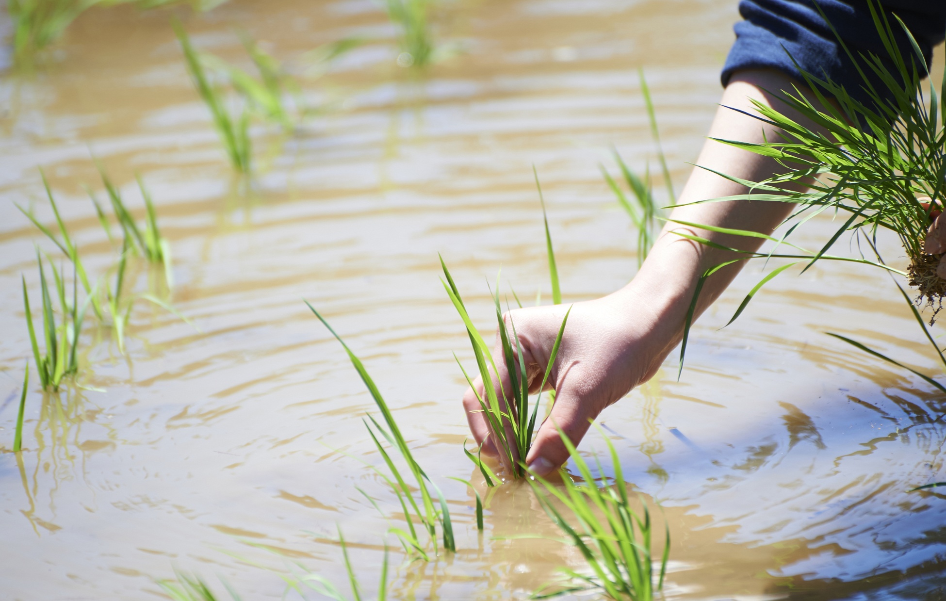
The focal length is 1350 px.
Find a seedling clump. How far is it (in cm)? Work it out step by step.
Location: (415, 469)
Edge pixels: (307, 301), (446, 549)
Apparent span = √((446 - 307)² + (549 - 301)²) = 284 px
Real span ≈ 17.3 cm
Depth = focal length × real span / apparent span = 1350 × 17.3 / 284 = 82.2 cm
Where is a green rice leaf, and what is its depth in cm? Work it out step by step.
Location: (548, 248)
Edge pixels: (533, 165), (558, 304)
Apparent span = √((558 - 533)² + (304 - 165)²) = 141 px
Real span ≈ 10.4 cm
Depth = focal length × real span / apparent span = 1350 × 10.4 / 141 = 99.6 cm
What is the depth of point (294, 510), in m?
0.875
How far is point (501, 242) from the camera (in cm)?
128.0
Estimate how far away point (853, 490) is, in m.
0.860
